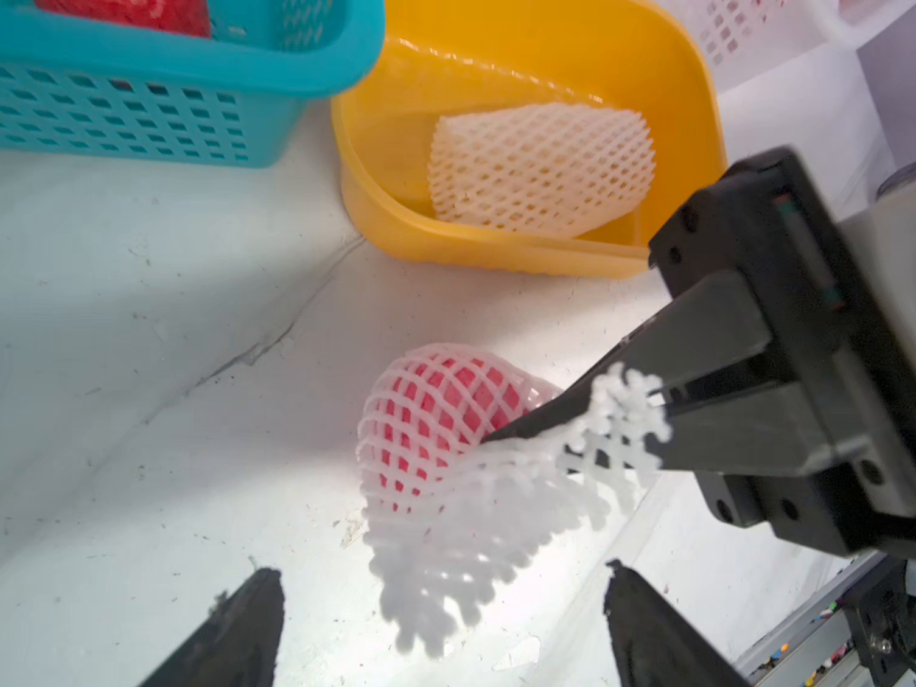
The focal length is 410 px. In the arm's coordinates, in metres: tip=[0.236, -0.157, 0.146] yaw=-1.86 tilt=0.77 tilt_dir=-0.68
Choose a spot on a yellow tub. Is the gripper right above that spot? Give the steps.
Yellow tub: pixel (471, 54)
Where the gripper would land: (366, 520)
Offset right in the image: about 0.055 m
Offset up in the image: about 0.276 m
Image right, in the arm's axes = (cos(yaw), sin(yaw)) = (cos(-1.86), sin(-1.86)) = (-0.285, -0.958)
Image up, in the arm's axes = (-sin(yaw), cos(yaw)) = (0.958, -0.285)
Move = offset right * image right + offset up * image up = 0.055 * (-0.285, -0.958) + 0.276 * (0.958, -0.285) = (0.249, -0.131) m
Goal = tip + move = (0.236, -0.157) + (0.249, -0.131) = (0.485, -0.288) m
Distance to move = sqrt(0.249^2 + (-0.131)^2) = 0.281 m
Lined up (within 0.02 m)? 0.281 >= 0.02, so no
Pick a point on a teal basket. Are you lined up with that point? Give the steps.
Teal basket: pixel (175, 104)
Where the gripper would land: (366, 520)
Offset right in the image: about -0.087 m
Offset up in the image: about 0.149 m
Image right, in the arm's axes = (cos(yaw), sin(yaw)) = (cos(-1.86), sin(-1.86)) = (-0.285, -0.958)
Image up, in the arm's axes = (-sin(yaw), cos(yaw)) = (0.958, -0.285)
Move = offset right * image right + offset up * image up = -0.087 * (-0.285, -0.958) + 0.149 * (0.958, -0.285) = (0.168, 0.041) m
Goal = tip + move = (0.236, -0.157) + (0.168, 0.041) = (0.404, -0.116) m
Distance to move = sqrt(0.168^2 + 0.041^2) = 0.173 m
Lined up (within 0.02 m)? 0.173 >= 0.02, so no
